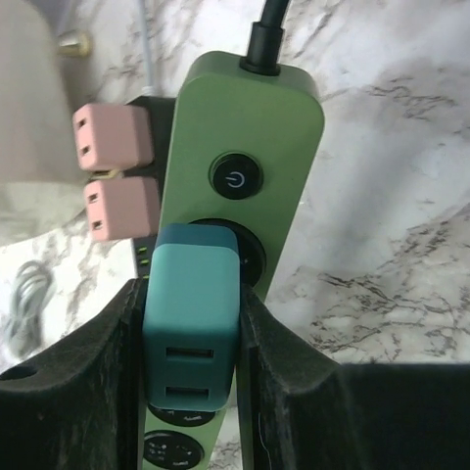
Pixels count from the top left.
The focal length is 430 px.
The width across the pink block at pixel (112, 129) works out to five centimetres.
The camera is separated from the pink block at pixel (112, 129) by twenty-eight centimetres.
